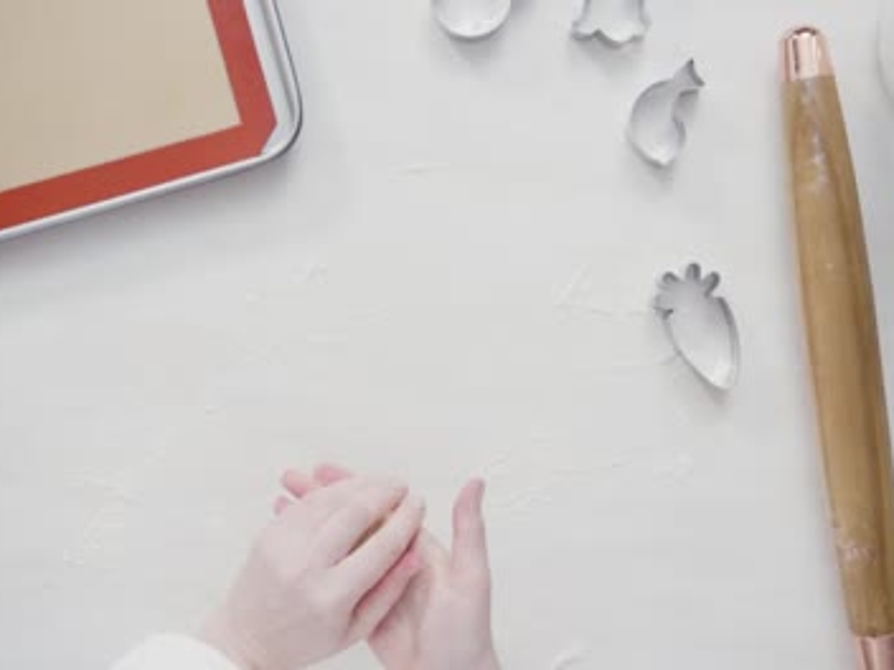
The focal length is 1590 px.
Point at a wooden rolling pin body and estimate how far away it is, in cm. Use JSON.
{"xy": [847, 366], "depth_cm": 99.4}
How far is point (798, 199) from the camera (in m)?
1.002
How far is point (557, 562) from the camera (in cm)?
104.3
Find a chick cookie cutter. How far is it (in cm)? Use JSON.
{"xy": [664, 115], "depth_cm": 103.0}
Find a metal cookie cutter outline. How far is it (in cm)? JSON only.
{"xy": [707, 293], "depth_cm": 102.7}
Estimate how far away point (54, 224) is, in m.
1.040
